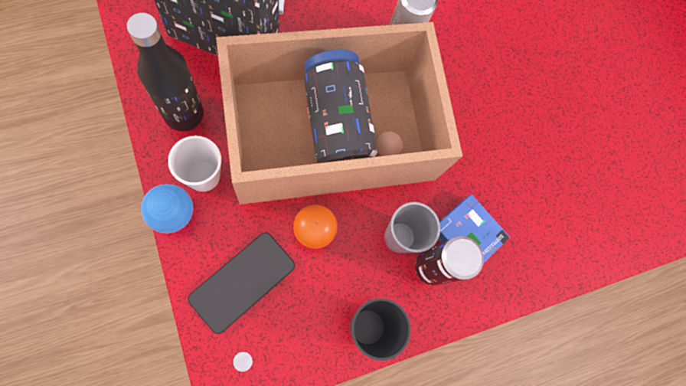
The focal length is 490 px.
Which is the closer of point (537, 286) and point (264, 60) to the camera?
point (264, 60)

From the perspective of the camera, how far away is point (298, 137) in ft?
2.458

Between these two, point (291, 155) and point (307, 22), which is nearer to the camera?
point (291, 155)

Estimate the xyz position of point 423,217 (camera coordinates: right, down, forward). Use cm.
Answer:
(11.2, 3.4, 68.3)

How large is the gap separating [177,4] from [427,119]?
386mm

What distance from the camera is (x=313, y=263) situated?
2.325 feet

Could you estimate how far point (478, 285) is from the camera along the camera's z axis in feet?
2.400

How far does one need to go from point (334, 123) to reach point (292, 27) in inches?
9.81

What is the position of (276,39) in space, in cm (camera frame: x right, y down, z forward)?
(-8.9, -20.5, 65.5)

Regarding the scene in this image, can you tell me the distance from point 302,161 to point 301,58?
0.492ft

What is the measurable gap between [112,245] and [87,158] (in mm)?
266

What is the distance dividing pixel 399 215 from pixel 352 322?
0.561 feet

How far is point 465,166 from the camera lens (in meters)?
0.775

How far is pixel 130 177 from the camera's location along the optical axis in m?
1.399

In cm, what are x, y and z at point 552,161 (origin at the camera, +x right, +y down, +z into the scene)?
(34.1, -5.2, 79.7)

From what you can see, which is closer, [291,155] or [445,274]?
[445,274]

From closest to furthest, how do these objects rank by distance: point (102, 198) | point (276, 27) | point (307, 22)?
point (276, 27) < point (307, 22) < point (102, 198)

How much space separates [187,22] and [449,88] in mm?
416

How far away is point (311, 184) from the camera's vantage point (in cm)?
66.7

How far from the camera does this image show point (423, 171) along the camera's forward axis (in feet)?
2.293

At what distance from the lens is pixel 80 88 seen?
1.443 m

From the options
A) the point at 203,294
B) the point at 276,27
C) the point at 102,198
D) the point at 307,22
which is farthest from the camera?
the point at 102,198

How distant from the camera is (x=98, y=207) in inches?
53.85
